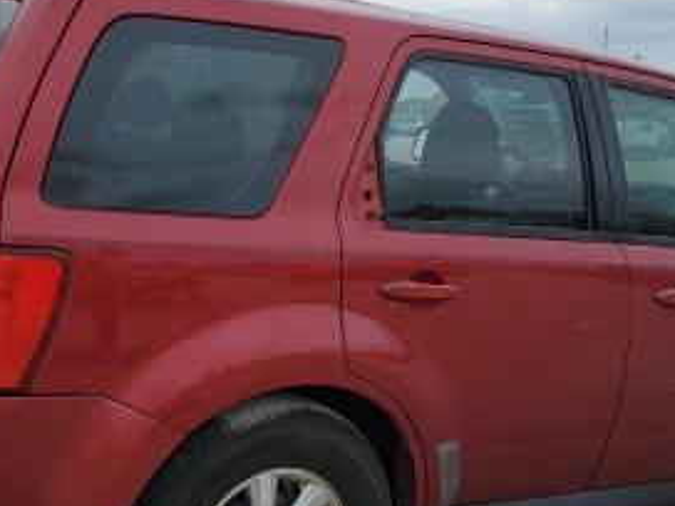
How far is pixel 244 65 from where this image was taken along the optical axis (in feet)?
9.96

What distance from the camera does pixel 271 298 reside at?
2.95 meters

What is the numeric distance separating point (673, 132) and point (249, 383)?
1841mm

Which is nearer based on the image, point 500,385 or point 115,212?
point 115,212

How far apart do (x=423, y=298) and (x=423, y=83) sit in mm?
586

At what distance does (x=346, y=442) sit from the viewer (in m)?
3.08

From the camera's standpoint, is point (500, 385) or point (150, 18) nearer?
point (150, 18)

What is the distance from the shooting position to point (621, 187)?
12.3 feet

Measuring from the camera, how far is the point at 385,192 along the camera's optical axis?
3.21 m

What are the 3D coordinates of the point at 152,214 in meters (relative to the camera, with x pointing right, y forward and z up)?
(-0.42, 2.82, 0.09)

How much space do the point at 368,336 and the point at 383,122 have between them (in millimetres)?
557

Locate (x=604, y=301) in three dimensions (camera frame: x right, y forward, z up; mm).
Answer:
(777, 3610, -142)

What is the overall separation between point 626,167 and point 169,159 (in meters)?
1.55

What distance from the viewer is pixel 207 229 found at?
2.88 metres

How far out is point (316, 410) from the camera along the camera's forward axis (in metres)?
3.04

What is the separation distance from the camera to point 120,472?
2.74 m

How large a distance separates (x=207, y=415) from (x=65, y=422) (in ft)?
1.09

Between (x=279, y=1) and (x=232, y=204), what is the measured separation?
56 centimetres

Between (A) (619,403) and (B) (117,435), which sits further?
(A) (619,403)

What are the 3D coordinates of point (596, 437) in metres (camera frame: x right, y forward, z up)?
(0.78, 3.71, -0.56)

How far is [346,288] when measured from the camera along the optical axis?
3074 mm
